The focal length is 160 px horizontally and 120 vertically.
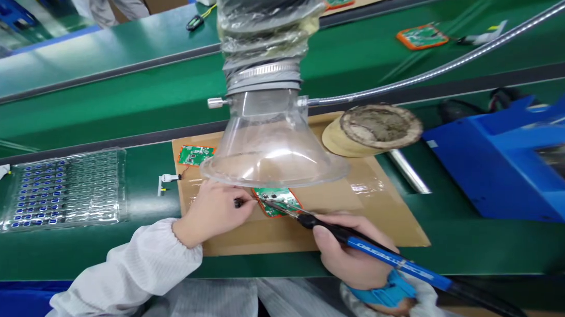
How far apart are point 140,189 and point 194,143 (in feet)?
0.60

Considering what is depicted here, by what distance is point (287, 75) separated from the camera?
0.591ft

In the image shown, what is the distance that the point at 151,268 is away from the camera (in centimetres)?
16.0

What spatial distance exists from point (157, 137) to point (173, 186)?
0.550 ft

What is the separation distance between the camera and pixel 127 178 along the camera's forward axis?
0.27 metres

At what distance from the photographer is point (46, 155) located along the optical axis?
0.22m

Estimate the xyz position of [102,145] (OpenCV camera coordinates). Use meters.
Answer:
(-0.417, -0.047, 0.267)

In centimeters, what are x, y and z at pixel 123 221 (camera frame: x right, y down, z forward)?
(-30.2, 17.8, 23.6)

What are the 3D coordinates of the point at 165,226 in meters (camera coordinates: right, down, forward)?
(-0.161, 0.139, 0.202)

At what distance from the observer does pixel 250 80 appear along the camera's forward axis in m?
0.17

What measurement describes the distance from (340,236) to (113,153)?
0.45 metres

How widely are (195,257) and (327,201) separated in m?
0.25

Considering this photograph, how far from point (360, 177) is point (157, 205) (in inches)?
15.13

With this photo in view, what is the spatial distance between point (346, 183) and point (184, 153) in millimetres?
305

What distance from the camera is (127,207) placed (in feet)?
0.82

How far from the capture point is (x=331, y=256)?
0.24m

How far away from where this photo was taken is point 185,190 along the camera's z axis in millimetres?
285

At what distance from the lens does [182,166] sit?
0.968 feet
